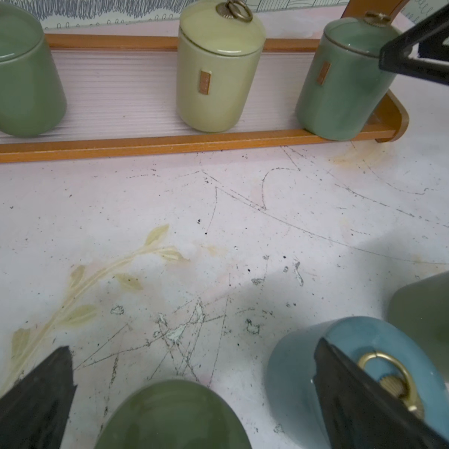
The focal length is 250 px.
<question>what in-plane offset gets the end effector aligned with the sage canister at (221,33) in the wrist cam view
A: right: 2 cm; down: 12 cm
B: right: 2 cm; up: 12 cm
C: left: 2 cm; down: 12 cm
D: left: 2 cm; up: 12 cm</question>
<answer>B</answer>
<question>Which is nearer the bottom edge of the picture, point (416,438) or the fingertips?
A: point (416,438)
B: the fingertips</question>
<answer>A</answer>
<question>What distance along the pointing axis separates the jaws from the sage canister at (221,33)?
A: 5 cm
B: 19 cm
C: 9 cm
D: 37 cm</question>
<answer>B</answer>
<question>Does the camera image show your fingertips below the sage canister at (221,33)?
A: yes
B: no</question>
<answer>A</answer>
